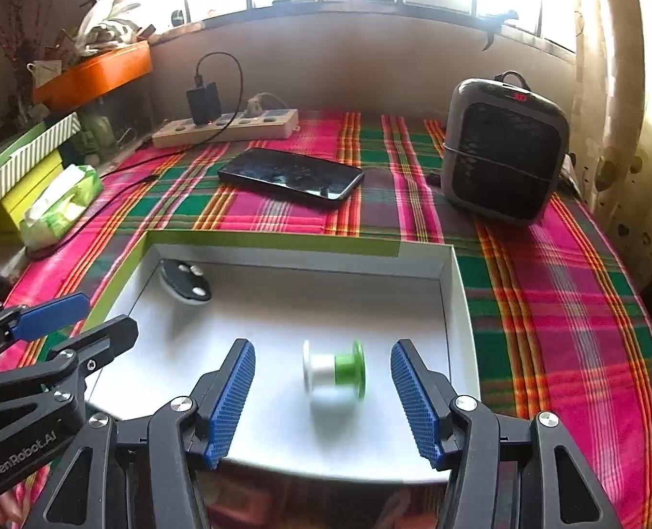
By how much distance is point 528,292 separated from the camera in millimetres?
203

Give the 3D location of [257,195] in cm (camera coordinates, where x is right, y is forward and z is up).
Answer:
(-7.1, 29.9, 7.2)

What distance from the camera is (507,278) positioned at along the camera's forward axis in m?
0.215

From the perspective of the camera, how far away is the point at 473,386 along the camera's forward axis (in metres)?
0.125

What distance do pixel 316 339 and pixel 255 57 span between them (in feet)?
1.742

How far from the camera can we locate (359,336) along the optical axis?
184 mm

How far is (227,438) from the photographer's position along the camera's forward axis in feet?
0.249

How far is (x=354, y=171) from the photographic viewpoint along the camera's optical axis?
1.027 feet

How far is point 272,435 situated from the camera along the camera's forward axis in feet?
0.466

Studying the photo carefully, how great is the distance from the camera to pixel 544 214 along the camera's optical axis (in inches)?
11.08

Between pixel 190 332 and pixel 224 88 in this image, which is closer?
pixel 190 332

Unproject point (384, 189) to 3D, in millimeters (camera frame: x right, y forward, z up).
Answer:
(62, 303, 79)

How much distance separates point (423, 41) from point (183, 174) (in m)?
0.452

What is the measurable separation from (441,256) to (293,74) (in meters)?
0.466

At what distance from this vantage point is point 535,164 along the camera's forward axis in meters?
0.203

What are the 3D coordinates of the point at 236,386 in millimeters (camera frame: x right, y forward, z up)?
(-30, 91, -41)

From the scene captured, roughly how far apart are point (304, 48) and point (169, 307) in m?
0.492

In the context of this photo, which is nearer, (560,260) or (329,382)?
(329,382)

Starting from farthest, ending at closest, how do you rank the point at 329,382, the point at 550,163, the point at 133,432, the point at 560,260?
the point at 560,260 > the point at 550,163 > the point at 329,382 > the point at 133,432

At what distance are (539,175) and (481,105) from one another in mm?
80

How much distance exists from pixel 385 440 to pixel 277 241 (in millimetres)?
147

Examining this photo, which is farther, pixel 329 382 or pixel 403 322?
pixel 403 322

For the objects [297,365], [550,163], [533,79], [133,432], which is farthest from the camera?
[533,79]
